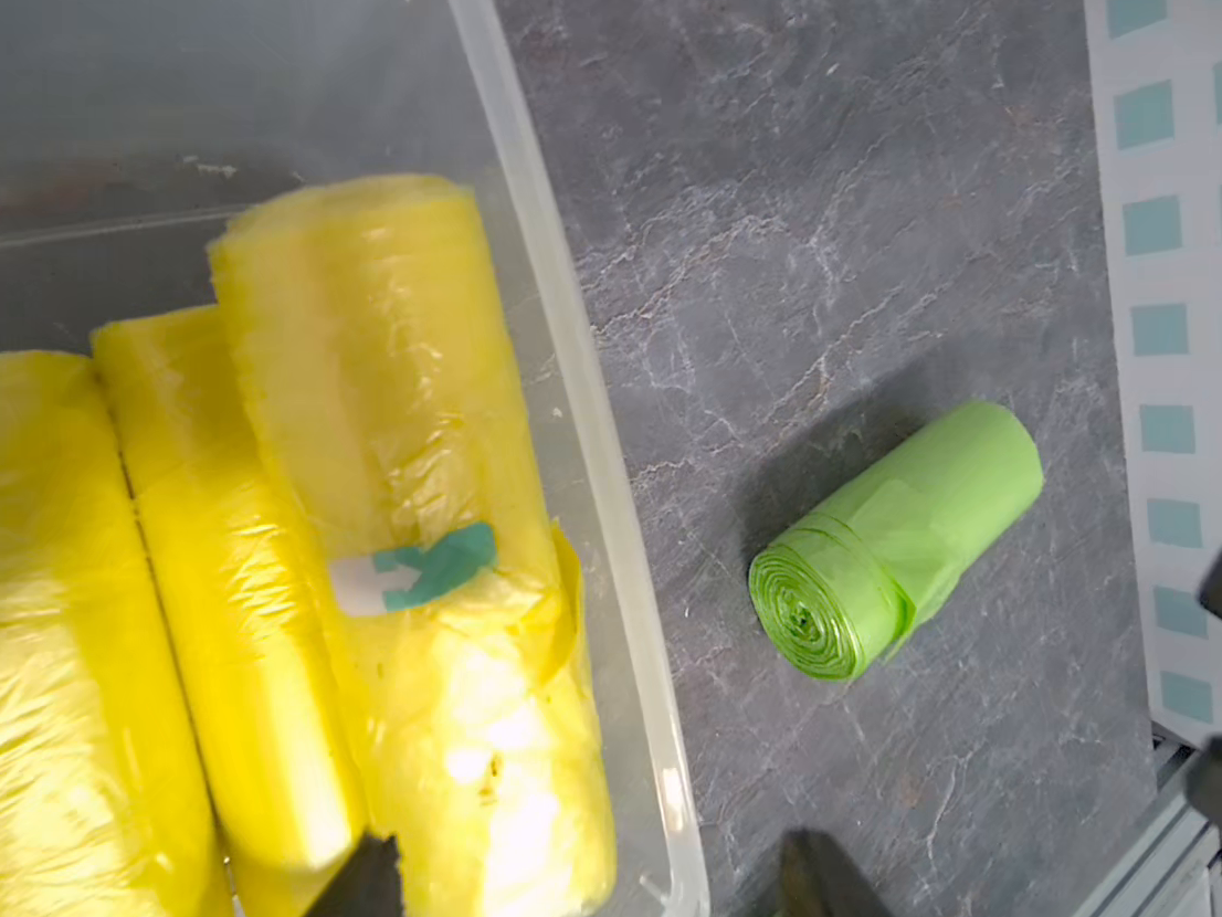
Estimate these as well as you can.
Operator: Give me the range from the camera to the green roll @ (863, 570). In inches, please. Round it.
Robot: about 10 inches
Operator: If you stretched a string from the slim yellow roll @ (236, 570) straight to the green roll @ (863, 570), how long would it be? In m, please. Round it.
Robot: about 0.19 meters
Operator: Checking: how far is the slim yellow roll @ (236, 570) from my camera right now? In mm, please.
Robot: about 148 millimeters
